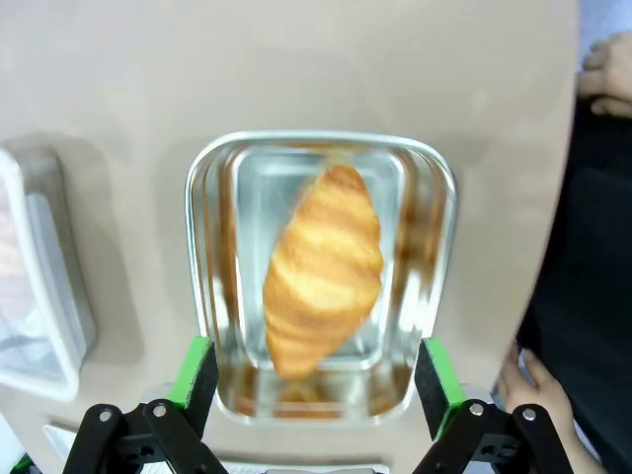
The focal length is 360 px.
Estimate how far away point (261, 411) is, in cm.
22.2
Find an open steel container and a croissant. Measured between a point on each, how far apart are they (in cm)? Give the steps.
Open steel container: at (212, 297), depth ≈ 19.2 cm
Croissant: at (323, 272), depth ≈ 18.2 cm
Difference in the image plane ≈ 6.3 cm
Depth difference = 19.2 - 18.2 = 1.0 cm
Total distance = √(difference in the image plane² + depth difference²) = √(6.3² + 1.0²) = 6.4 cm
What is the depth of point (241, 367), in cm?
24.0
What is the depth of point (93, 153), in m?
0.20
